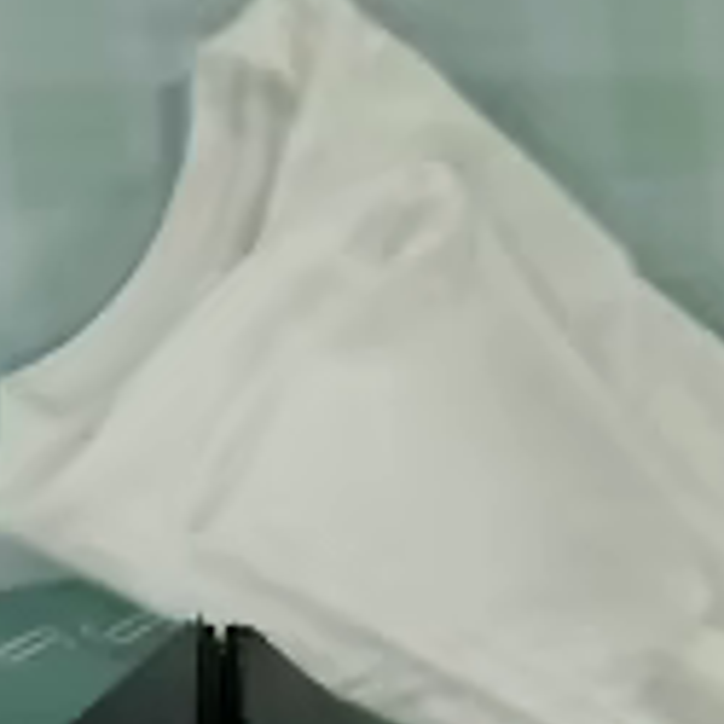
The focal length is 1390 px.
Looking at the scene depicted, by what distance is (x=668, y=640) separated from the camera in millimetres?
525

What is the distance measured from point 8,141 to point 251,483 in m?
0.13

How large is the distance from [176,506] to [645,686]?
0.20m

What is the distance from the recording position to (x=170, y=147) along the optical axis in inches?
17.64

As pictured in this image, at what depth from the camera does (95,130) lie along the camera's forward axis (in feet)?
1.43

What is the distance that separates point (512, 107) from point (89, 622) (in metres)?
0.24

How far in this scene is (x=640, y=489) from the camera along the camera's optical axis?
52.9cm

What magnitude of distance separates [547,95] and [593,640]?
0.653 feet

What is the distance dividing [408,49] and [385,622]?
19.8 cm

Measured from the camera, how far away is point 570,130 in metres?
0.53

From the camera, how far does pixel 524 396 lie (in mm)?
508

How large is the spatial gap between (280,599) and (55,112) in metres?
0.17

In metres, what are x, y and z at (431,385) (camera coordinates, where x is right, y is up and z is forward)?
(0.024, -0.008, 0.489)

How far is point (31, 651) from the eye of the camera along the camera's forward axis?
1.361 feet

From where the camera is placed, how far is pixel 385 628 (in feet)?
1.55

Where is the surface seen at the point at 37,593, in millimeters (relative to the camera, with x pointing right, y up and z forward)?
(-99, -71, 417)

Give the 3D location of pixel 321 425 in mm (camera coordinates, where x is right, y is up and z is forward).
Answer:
(-14, -21, 468)

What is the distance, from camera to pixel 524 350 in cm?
50.9
